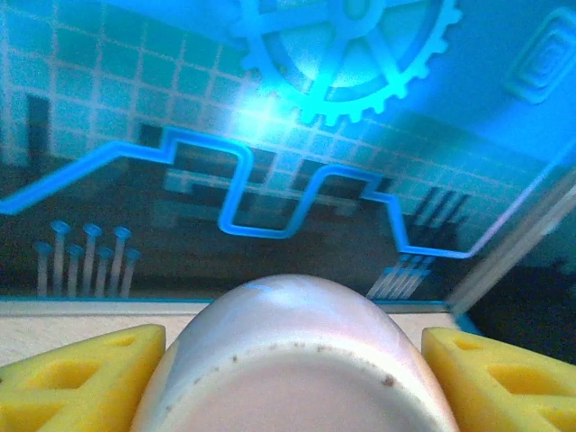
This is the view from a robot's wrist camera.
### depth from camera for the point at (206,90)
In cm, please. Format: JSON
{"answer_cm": 39.8}

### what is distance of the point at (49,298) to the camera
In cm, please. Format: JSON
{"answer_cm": 51.2}

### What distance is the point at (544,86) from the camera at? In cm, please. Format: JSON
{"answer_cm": 54.4}

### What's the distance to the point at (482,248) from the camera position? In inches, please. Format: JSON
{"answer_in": 31.5}

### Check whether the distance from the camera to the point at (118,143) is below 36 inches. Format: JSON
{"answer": true}

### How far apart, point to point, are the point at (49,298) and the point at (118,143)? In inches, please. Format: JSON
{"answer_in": 11.0}

